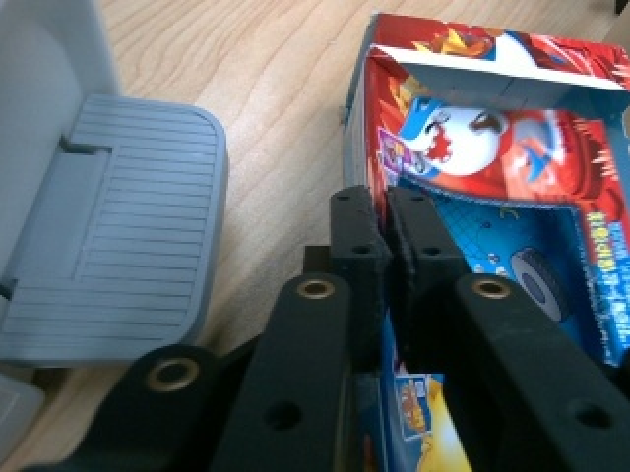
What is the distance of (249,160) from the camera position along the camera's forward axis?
0.489 ft

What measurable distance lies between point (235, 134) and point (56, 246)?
7.5 cm

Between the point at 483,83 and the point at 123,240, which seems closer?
the point at 123,240

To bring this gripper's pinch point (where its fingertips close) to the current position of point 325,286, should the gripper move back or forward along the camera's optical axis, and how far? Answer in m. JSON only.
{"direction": "back", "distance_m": 0.037}

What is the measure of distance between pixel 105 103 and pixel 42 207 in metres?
0.032

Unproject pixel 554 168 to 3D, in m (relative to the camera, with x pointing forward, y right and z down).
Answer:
(0.125, 0.073, -0.021)

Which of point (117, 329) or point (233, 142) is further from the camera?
point (233, 142)

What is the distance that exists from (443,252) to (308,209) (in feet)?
0.235

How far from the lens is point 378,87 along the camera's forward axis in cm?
11.9

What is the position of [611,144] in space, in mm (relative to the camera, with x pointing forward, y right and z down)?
(130, 96, -30)

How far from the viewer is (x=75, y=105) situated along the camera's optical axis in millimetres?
108

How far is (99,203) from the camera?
0.100 m

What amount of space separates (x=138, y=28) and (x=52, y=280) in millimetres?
122

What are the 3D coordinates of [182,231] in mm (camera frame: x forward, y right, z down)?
(100, -30, -1)

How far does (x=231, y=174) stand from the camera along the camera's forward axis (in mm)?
146

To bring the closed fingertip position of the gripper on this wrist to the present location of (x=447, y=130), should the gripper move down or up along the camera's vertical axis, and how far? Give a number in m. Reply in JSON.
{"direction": "up", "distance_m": 0.039}

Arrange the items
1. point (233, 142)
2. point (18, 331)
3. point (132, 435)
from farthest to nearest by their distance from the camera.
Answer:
point (233, 142), point (18, 331), point (132, 435)

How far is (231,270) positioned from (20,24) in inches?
2.96

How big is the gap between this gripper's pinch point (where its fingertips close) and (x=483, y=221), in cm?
5.0

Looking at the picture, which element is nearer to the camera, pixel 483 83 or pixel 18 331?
pixel 18 331

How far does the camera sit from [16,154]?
0.285 ft

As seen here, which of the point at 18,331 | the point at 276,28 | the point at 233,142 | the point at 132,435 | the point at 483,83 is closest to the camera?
the point at 132,435

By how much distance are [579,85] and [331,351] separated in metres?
0.116

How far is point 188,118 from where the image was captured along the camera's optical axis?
0.114 metres

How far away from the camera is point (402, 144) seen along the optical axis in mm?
124

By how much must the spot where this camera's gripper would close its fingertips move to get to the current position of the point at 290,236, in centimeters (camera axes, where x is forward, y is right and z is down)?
(2.6, -2.6, -0.6)

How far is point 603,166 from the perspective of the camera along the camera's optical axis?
125mm
